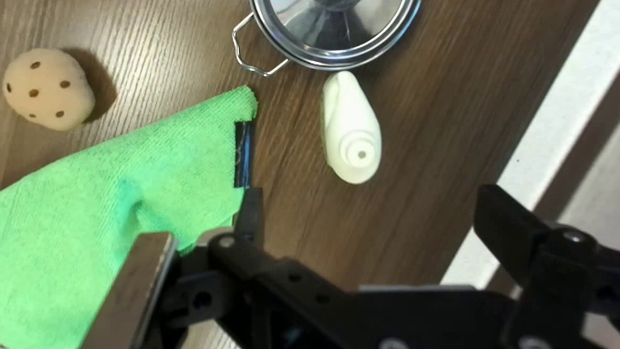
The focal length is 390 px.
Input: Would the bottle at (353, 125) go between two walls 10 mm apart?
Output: no
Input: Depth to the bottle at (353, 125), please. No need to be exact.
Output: 22 cm
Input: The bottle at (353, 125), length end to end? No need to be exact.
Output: 7 cm
